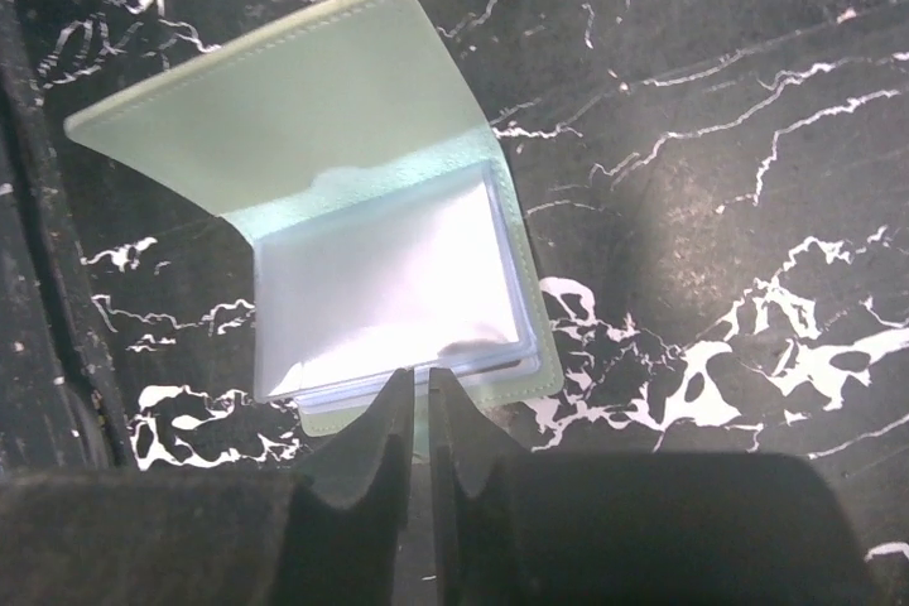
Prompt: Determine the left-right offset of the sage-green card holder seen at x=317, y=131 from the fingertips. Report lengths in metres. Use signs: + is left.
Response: 0.03

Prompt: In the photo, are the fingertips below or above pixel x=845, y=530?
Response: above

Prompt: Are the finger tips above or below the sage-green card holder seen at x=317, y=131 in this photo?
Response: below

